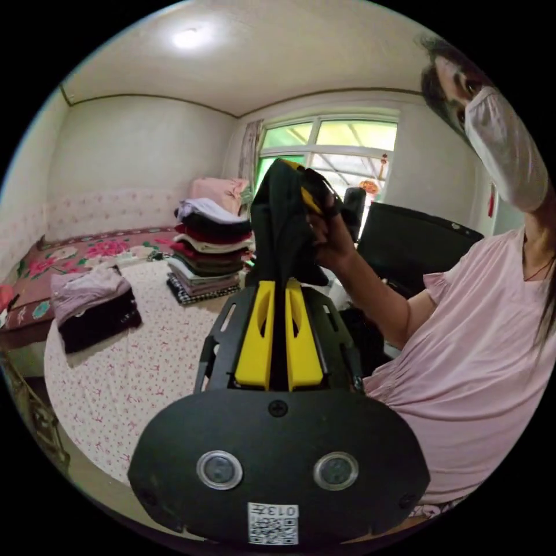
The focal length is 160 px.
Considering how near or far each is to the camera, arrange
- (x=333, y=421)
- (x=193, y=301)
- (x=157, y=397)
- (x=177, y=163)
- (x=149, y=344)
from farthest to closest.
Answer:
(x=177, y=163)
(x=193, y=301)
(x=149, y=344)
(x=157, y=397)
(x=333, y=421)

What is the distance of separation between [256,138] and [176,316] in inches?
95.71

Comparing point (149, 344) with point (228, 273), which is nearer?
point (149, 344)

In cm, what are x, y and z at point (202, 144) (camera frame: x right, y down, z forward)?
(-124.0, -217.4, 186.0)

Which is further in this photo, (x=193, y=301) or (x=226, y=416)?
(x=193, y=301)

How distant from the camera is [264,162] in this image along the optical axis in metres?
1.98

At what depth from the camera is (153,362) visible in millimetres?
394

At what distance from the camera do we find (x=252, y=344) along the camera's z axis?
0.07 metres

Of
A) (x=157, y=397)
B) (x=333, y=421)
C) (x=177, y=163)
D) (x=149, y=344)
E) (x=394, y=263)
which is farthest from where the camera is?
(x=177, y=163)

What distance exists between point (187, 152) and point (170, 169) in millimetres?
380

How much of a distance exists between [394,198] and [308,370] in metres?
1.46

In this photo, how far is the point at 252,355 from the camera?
0.229ft

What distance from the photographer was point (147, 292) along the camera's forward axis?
67.5 centimetres

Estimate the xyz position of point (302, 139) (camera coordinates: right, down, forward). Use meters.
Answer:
(0.263, -1.746, 1.541)

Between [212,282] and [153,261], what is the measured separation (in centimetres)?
62.8

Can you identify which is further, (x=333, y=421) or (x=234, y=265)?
(x=234, y=265)

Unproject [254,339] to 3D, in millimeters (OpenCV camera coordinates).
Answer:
(-13, 28, 77)

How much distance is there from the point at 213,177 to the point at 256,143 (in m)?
0.96

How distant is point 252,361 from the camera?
67 millimetres

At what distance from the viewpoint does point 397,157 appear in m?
0.88

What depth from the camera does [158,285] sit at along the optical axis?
0.76 metres

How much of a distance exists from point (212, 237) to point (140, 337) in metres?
0.50

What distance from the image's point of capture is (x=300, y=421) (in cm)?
4.2
